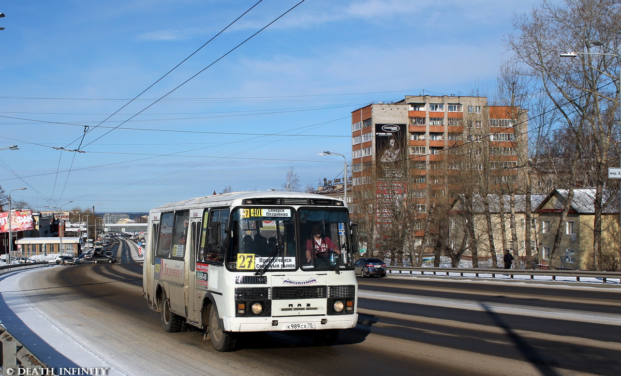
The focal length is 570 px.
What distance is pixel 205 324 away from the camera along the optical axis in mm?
10477

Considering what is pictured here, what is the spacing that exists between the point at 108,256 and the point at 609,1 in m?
61.6

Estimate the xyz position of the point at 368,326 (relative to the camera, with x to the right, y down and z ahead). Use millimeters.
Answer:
(1338, 3176, 13164)

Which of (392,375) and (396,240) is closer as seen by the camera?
(392,375)

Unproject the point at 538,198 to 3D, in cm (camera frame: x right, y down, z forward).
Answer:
(2591, 123, 6494)

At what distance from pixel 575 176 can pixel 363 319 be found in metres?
34.9

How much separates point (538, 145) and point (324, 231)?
1528 inches

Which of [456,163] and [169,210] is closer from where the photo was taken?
[169,210]

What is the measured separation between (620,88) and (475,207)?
73.8 ft

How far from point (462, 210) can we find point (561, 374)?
1692 inches

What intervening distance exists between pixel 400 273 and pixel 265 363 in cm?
3407

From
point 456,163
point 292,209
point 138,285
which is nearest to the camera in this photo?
point 292,209

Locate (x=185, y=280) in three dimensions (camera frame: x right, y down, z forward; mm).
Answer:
(-2527, 1865, 11531)

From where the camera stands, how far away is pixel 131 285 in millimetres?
27906

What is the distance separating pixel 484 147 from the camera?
158 feet

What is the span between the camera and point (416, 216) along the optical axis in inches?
2055

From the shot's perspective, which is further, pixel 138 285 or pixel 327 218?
pixel 138 285

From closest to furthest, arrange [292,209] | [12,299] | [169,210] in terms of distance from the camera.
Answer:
[292,209] < [169,210] < [12,299]

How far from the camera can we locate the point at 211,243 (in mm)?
10023

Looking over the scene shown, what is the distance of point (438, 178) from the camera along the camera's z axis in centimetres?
5247

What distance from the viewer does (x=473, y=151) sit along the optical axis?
4878 cm

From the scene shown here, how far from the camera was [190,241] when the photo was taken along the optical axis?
1148cm

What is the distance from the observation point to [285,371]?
8.40 m
